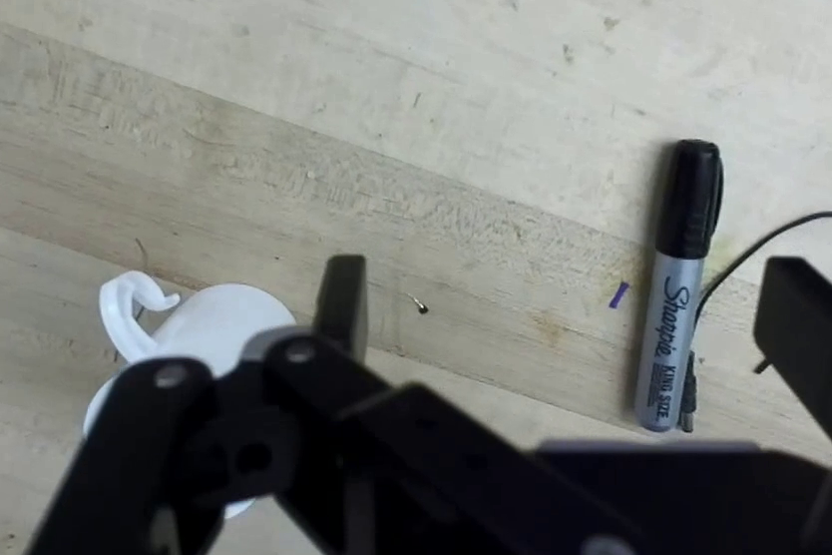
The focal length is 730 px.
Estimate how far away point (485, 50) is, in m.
0.318
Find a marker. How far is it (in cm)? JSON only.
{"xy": [672, 295], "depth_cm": 32.7}
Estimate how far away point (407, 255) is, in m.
0.345
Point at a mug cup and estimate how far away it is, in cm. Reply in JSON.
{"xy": [218, 326], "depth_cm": 30.1}
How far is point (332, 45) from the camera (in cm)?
31.8
